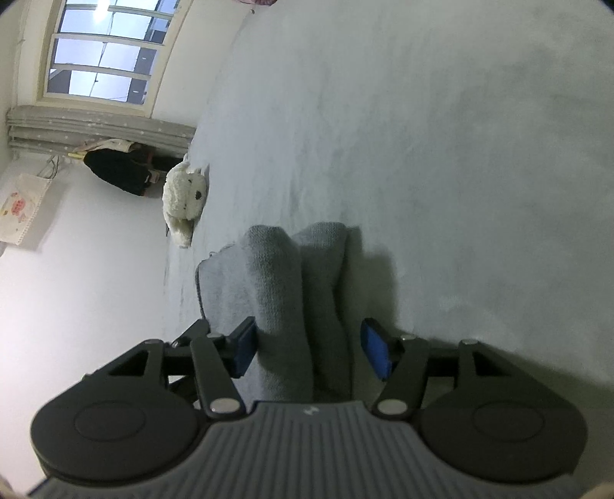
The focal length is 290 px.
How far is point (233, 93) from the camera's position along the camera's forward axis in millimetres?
710

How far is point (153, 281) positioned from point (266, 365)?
2173mm

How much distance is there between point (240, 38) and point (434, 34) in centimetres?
117.0

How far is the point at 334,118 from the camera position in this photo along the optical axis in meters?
0.253

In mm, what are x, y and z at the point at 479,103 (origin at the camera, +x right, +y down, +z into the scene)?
(97, -86, 125)

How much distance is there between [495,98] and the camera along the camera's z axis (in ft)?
0.378

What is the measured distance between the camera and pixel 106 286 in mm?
1724

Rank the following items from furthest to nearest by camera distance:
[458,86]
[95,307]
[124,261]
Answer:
[124,261]
[95,307]
[458,86]

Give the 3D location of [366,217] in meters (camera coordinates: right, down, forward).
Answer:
(0.040, -0.027, 0.198)

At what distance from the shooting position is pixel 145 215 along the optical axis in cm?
218.4

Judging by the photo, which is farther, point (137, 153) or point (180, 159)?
point (180, 159)

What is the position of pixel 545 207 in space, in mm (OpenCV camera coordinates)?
(106, -21, 94)

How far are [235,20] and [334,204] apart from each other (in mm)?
2314

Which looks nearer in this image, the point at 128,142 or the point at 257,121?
the point at 257,121

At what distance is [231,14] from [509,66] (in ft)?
7.783

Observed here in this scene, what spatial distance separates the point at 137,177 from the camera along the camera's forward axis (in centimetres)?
212.0

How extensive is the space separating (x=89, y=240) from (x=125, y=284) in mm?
514

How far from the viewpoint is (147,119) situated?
2.056 metres

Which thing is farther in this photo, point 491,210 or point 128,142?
point 128,142

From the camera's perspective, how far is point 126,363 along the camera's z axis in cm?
7.2

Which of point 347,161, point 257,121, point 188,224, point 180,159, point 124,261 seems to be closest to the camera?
point 347,161

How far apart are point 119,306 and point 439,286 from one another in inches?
85.22

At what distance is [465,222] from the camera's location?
0.131 m
